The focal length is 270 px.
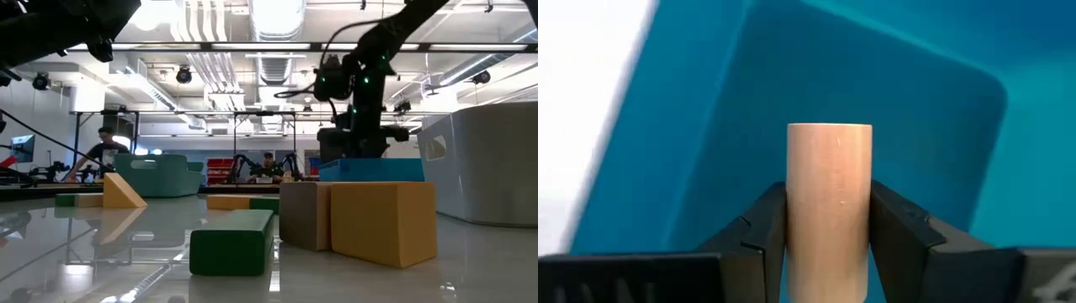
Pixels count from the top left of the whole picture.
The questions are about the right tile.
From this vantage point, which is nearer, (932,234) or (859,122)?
(932,234)

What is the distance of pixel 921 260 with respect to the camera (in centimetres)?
6.5

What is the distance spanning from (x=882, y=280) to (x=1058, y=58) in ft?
0.438

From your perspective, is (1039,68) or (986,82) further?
(986,82)

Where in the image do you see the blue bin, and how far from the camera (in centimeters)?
[789,75], 15.5 centimeters

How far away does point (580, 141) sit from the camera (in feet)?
0.480

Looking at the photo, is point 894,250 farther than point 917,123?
No

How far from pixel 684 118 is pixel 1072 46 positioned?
0.589 feet

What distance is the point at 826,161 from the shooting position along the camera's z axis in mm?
84

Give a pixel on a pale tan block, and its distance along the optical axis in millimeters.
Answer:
(829, 160), 84 millimeters

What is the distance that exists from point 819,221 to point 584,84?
151mm

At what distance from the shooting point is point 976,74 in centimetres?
16.1

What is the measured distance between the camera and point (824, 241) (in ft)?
0.277

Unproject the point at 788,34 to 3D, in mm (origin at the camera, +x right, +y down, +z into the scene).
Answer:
(-9, -65, 155)

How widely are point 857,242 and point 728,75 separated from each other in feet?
0.366

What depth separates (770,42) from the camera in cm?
15.4

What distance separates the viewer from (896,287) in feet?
0.256

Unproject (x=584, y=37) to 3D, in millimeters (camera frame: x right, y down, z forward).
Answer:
(-121, -61, 148)

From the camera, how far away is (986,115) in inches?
6.36
